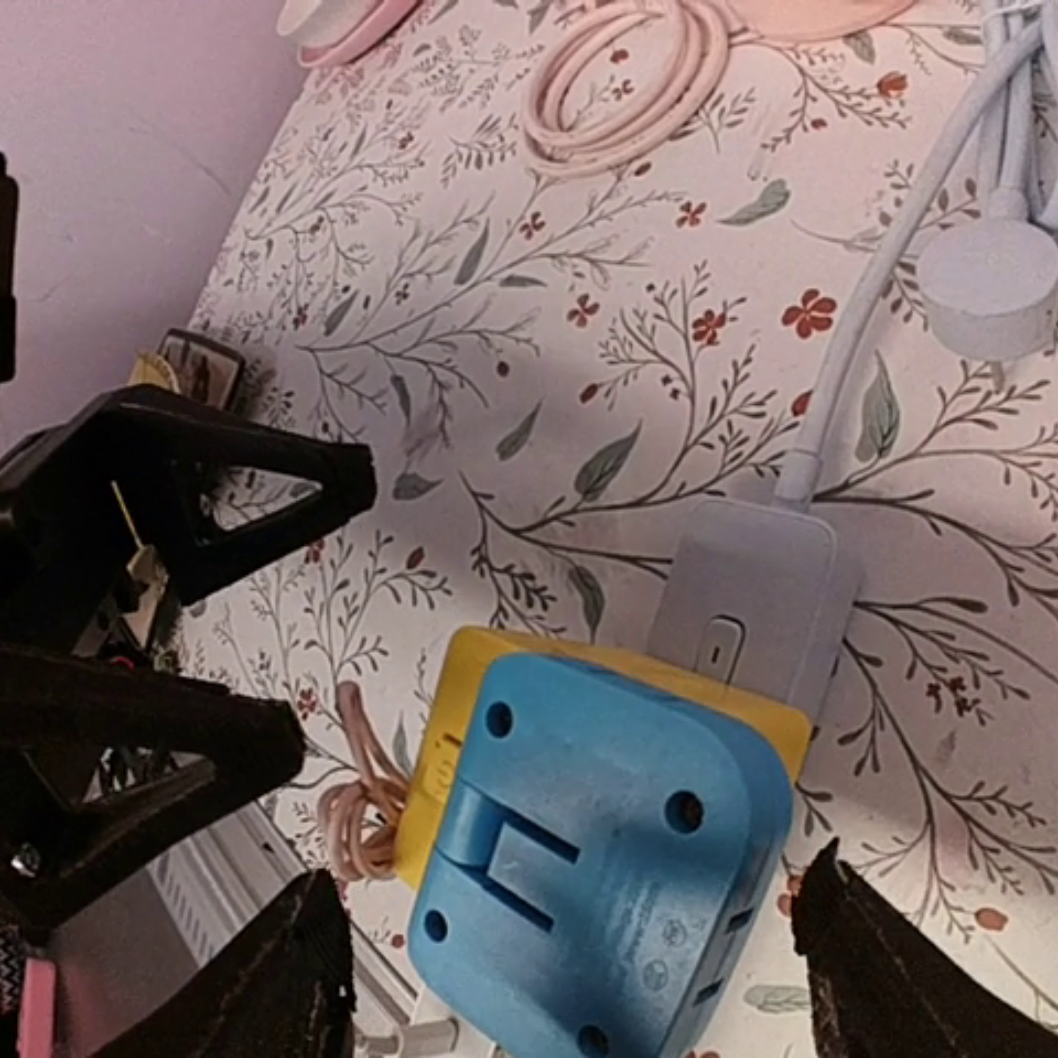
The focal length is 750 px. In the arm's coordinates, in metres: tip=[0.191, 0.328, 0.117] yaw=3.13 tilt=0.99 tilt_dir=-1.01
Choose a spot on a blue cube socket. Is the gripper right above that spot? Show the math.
Blue cube socket: pixel (618, 816)
Spot straight below the gripper: (599, 902)
Error right in the picture ≈ 0.004 m
Error up in the picture ≈ 0.013 m
Picture right, in the arm's axes = (cos(yaw), sin(yaw)) = (cos(3.13), sin(3.13)) = (-1.000, 0.012)
Picture up, in the arm's axes = (-sin(yaw), cos(yaw)) = (-0.012, -1.000)
Move = error right × picture right + error up × picture up = 0.004 × (-1.000, 0.012) + 0.013 × (-0.012, -1.000) = (-0.004, -0.013) m
Target = tip + move = (0.191, 0.328) + (-0.004, -0.013) = (0.187, 0.315) m
Length of the move = √((-0.004)² + (-0.013)²) = 0.014 m
Lined up (within 0.02 m)? 0.014 < 0.02, so yes
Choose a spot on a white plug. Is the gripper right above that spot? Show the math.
White plug: pixel (761, 594)
Spot straight below the gripper: (599, 902)
Error right in the picture ≈ -0.006 m, after correcting for the viewing angle (in raw pixels, the point is right of the landing spot)
Error up in the picture ≈ 0.060 m
Picture right, in the arm's axes = (cos(yaw), sin(yaw)) = (cos(3.13), sin(3.13)) = (-1.000, 0.012)
Picture up, in the arm's axes = (-sin(yaw), cos(yaw)) = (-0.012, -1.000)
Move = error right × picture right + error up × picture up = -0.006 × (-1.000, 0.012) + 0.060 × (-0.012, -1.000) = (0.005, -0.060) m
Target = tip + move = (0.191, 0.328) + (0.005, -0.060) = (0.196, 0.268) m
Length of the move = √(0.005² + (-0.060)²) = 0.060 m
Lined up (within 0.02 m)? 0.060 ≥ 0.02, so no
